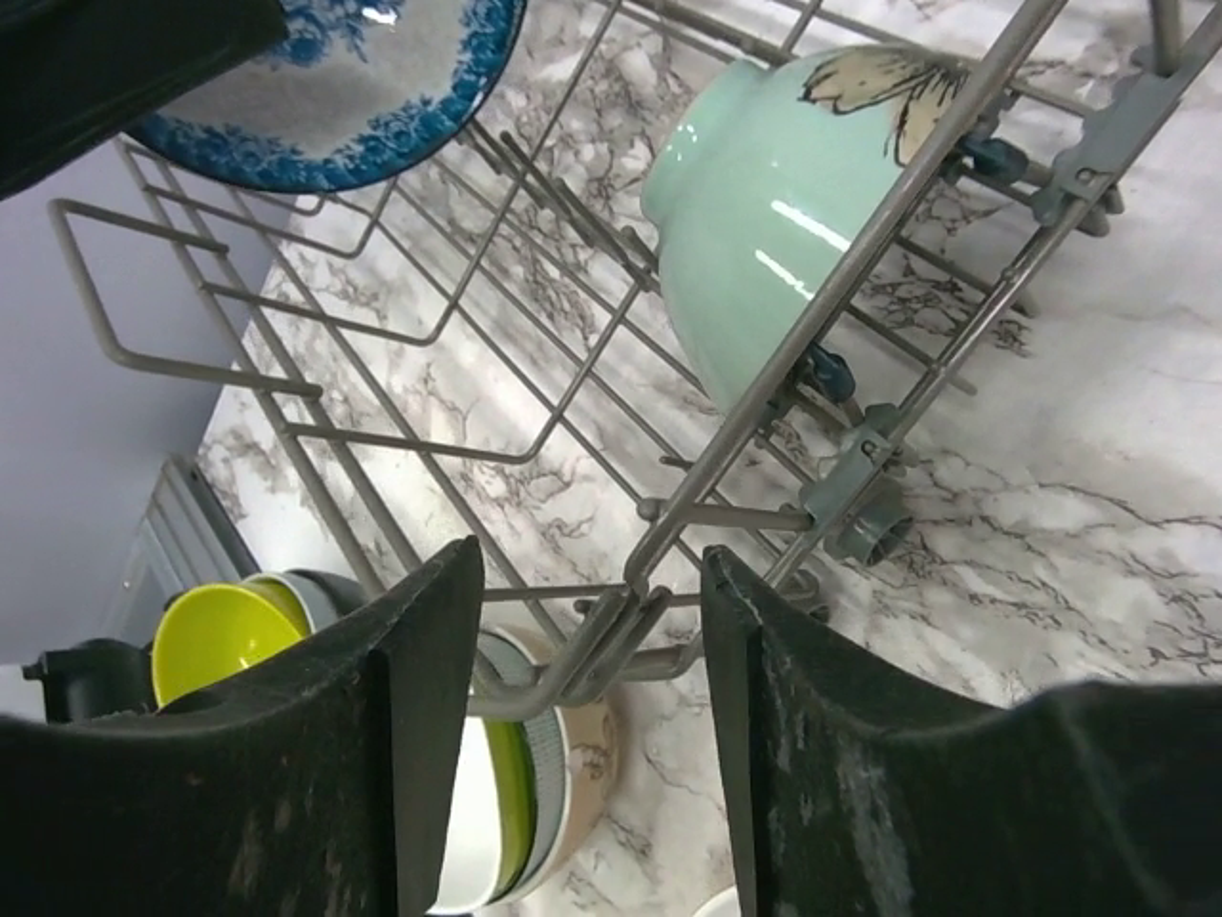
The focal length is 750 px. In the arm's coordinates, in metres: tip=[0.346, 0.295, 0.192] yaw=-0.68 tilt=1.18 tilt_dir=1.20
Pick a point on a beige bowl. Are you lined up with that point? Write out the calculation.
Beige bowl: at (592, 730)
Where the gripper would land if lowered straight down: (657, 568)
Offset right in the picture ≈ -0.111 m
Offset up in the picture ≈ -0.055 m
Picture right, in the arm's axes = (cos(yaw), sin(yaw)) = (cos(-0.68), sin(-0.68)) = (0.778, -0.629)
Picture up, in the arm's axes = (-sin(yaw), cos(yaw)) = (0.629, 0.778)
Move = offset right × picture right + offset up × picture up = -0.111 × (0.778, -0.629) + (-0.055) × (0.629, 0.778) = (-0.121, 0.027) m
New position = tip + move = (0.346, 0.295) + (-0.121, 0.027) = (0.225, 0.322) m
Length of the move = √((-0.121)² + 0.027²) = 0.124 m
Lined up (within 0.02 m)? 0.124 ≥ 0.02, so no
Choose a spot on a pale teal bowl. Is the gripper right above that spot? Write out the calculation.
Pale teal bowl: at (778, 163)
Where the gripper would land if lowered straight down: (657, 568)
Offset right in the picture ≈ 0.030 m
Offset up in the picture ≈ 0.096 m
Picture right, in the arm's axes = (cos(yaw), sin(yaw)) = (cos(-0.68), sin(-0.68)) = (0.778, -0.629)
Picture up, in the arm's axes = (-sin(yaw), cos(yaw)) = (0.629, 0.778)
Move = offset right × picture right + offset up × picture up = 0.030 × (0.778, -0.629) + 0.096 × (0.629, 0.778) = (0.084, 0.056) m
New position = tip + move = (0.346, 0.295) + (0.084, 0.056) = (0.430, 0.351) m
Length of the move = √(0.084² + 0.056²) = 0.101 m
Lined up (within 0.02 m)? 0.101 ≥ 0.02, so no
